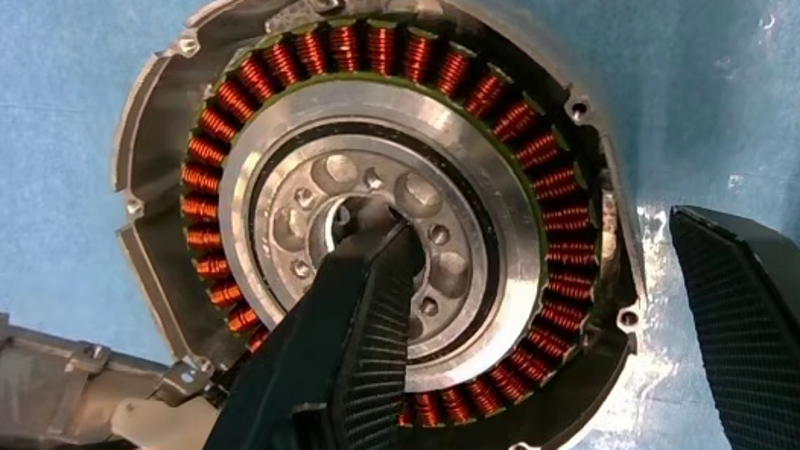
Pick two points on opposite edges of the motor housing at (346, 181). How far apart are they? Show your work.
True size ≈ 9.6 cm
Edge pixels: (146, 64), (634, 351)
Size in the image = √((634 − 146)² + (351 − 64)²) = 566 px
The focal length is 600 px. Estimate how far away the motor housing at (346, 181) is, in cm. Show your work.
Depth = focal length × true size / size in the image = 600 × 9.6 / 566 = 10.2 cm
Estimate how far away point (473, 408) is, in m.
0.114
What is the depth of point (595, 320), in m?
0.105
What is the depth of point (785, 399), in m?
0.069
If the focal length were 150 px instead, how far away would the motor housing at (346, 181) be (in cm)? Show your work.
Depth = focal length × true size / size in the image = 150 × 9.6 / 566 = 2.5 cm
